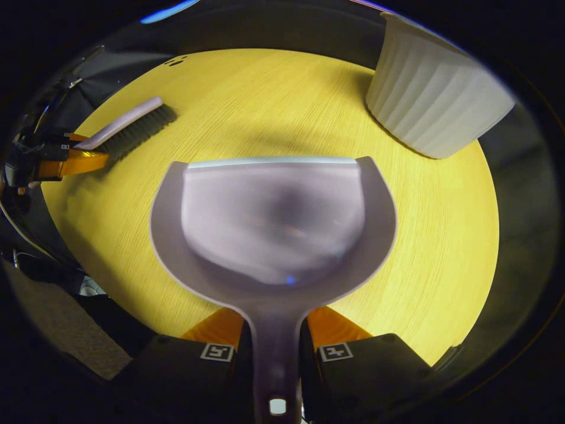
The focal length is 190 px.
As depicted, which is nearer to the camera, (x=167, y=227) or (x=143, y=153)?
(x=167, y=227)

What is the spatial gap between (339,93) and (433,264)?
32.4cm

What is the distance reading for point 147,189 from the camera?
0.582 ft

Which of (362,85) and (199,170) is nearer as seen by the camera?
(199,170)

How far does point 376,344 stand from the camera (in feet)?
0.194

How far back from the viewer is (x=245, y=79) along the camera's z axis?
0.868 ft

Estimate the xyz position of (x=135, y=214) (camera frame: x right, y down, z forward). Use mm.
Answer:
(-166, 2, 167)

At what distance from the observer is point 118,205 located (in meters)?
0.170

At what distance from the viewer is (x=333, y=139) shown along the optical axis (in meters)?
0.208

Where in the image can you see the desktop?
[262, 100]

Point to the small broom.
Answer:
[130, 126]

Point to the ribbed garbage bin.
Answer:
(436,100)

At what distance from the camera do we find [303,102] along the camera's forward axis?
0.235 metres

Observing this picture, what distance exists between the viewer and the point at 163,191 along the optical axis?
0.477 feet

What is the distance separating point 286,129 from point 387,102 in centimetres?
14.5

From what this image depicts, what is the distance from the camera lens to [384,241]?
130 mm

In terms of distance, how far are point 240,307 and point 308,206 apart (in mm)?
108

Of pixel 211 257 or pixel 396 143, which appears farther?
pixel 396 143

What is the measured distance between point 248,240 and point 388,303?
15.6cm

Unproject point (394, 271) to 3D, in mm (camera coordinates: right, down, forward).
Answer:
(114, 67, 157)
